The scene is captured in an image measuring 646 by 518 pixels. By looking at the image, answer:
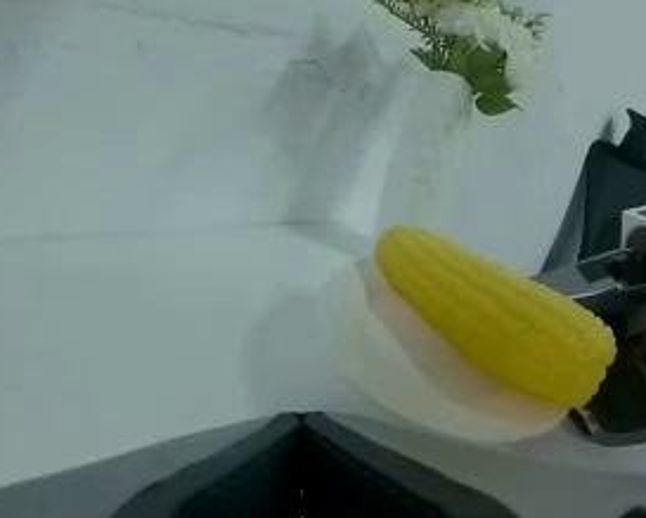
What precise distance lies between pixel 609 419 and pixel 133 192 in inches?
16.56

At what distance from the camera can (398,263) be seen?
0.218 meters

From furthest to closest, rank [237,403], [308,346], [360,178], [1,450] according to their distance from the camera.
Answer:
1. [360,178]
2. [308,346]
3. [237,403]
4. [1,450]

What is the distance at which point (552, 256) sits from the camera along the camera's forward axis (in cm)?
126.4

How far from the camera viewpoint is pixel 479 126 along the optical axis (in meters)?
0.595

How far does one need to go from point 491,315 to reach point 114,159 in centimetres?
32.5

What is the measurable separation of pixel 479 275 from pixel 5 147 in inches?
14.46

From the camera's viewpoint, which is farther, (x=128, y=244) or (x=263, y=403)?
(x=128, y=244)

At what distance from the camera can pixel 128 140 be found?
0.293 meters

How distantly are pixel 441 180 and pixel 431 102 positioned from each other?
7.7cm

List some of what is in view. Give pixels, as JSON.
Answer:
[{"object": "plate", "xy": [405, 377]}]

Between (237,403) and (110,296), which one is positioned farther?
(110,296)

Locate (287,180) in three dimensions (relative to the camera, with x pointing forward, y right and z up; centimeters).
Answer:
(41.9, -4.2, 9.4)

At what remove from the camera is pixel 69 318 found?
206mm

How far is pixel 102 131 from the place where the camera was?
27.5cm

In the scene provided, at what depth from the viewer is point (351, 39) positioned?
0.376 metres

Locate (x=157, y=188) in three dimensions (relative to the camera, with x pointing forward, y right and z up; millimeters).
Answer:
(331, -165, 71)

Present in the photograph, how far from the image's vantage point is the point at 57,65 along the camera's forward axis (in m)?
0.226
